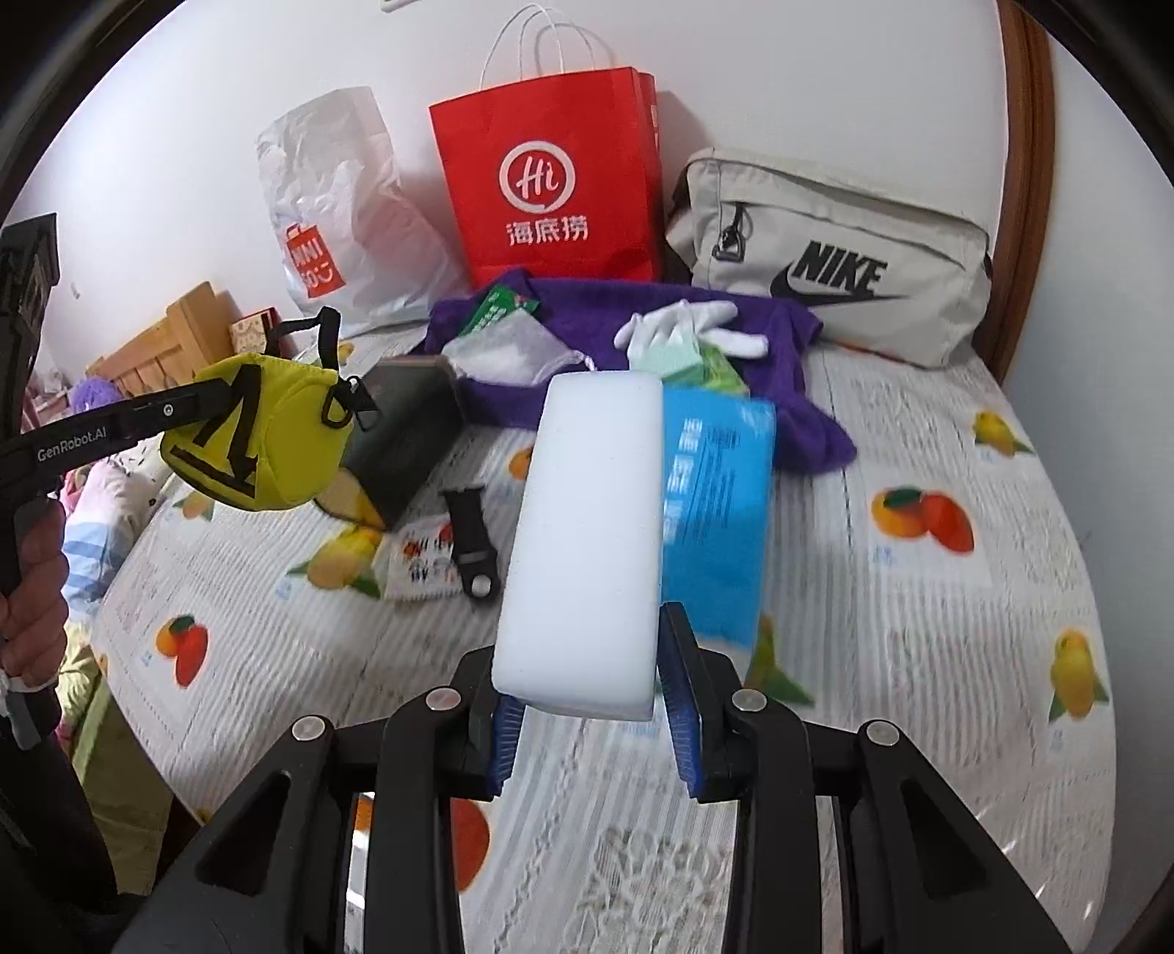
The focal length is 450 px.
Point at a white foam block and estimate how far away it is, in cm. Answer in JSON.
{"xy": [577, 627], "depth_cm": 8.1}
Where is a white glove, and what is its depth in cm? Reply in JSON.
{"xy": [703, 319], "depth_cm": 37.0}
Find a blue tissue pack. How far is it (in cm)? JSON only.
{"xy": [719, 439], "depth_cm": 22.3}
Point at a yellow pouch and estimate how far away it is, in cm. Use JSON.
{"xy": [271, 452], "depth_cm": 14.1}
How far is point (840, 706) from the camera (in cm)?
17.8
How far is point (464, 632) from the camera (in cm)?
22.9
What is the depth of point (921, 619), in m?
0.20
